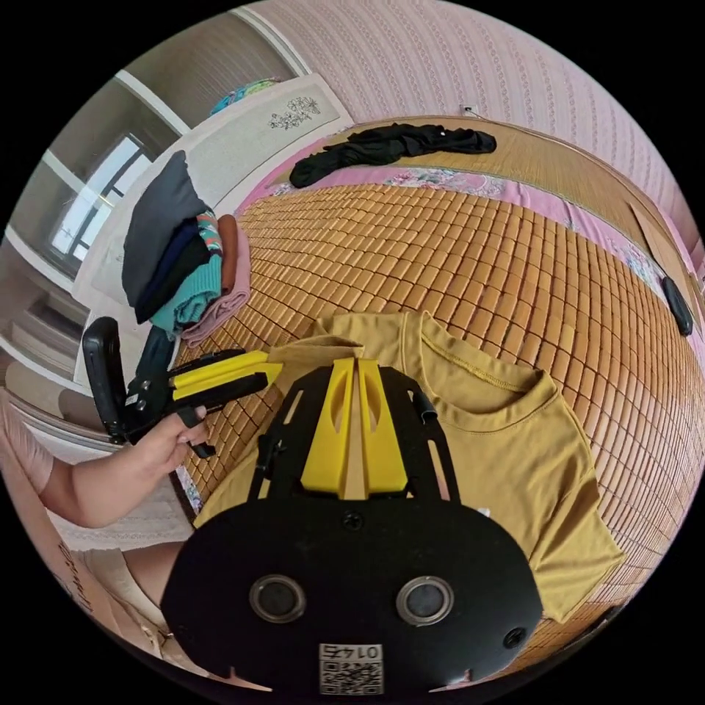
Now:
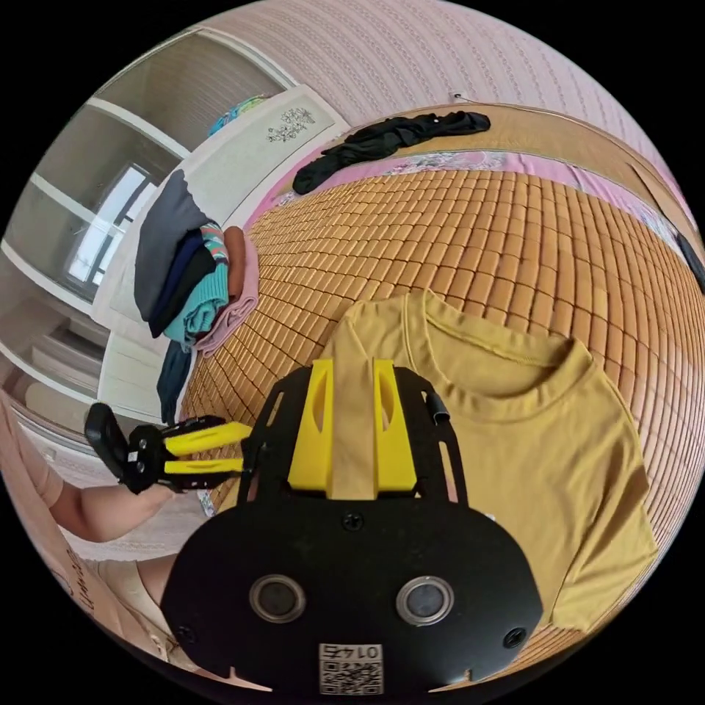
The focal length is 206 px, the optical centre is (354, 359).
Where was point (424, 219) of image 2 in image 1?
[420, 239]
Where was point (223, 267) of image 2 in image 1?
[217, 259]
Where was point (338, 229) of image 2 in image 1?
[335, 234]
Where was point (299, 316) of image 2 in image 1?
[292, 318]
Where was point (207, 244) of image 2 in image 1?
[202, 233]
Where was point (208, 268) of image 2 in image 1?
[202, 258]
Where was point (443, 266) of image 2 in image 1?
[433, 289]
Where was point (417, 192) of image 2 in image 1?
[415, 208]
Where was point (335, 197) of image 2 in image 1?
[333, 198]
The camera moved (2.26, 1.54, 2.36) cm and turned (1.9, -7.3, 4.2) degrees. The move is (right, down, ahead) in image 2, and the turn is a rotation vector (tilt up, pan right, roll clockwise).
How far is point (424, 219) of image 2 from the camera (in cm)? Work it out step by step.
Match in image 1: (420, 239)
Lens distortion: too large to triangulate
Depth by eye ≈ 23.3 cm
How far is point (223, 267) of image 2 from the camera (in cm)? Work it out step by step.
Match in image 1: (217, 259)
Lens distortion: too large to triangulate
Depth by eye ≈ 31.2 cm
